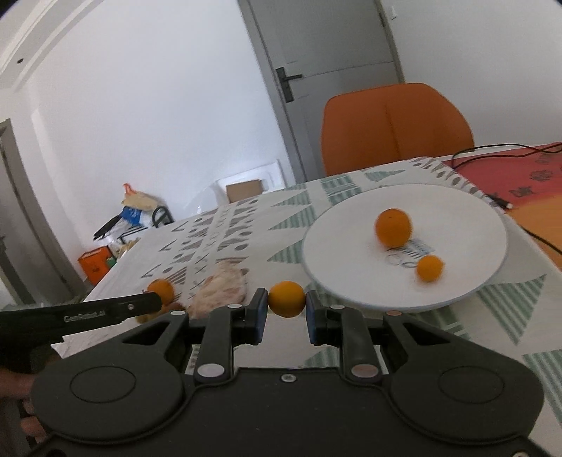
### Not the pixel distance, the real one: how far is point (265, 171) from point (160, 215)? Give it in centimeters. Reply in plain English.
It comes to 84 centimetres.

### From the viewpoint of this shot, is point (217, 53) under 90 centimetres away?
no

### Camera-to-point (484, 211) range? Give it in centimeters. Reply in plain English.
Roughly 22 centimetres.

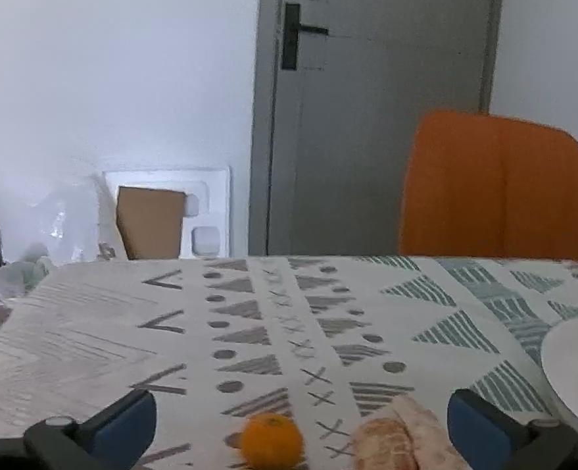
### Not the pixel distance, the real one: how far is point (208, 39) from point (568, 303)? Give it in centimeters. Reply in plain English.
It comes to 142 centimetres.

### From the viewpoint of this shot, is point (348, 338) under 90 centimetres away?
yes

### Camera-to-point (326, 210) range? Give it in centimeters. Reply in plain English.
Roughly 181 centimetres.

